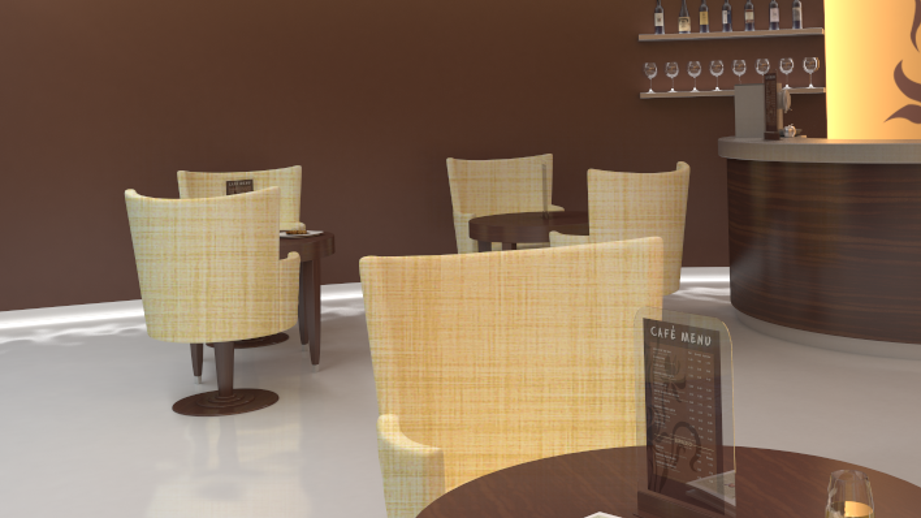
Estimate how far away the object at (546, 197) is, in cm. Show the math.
Edges: (544, 164), (546, 223)
True size ≈ 34.7 cm
Apparent size = √((546 - 544)² + (223 - 164)²) = 59 px
Focal length ≈ 1150 px
Depth = focal length · true size / apparent size = 1150 · 34.7 / 59 = 676.4 cm
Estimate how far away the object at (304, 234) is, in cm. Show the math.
Edges: (278, 235), (323, 234)
True size ≈ 23.8 cm
Apparent size = √((323 - 278)² + (235 - 234)²) = 45 px
Depth = focal length · true size / apparent size = 1150 · 23.8 / 45 = 608.2 cm
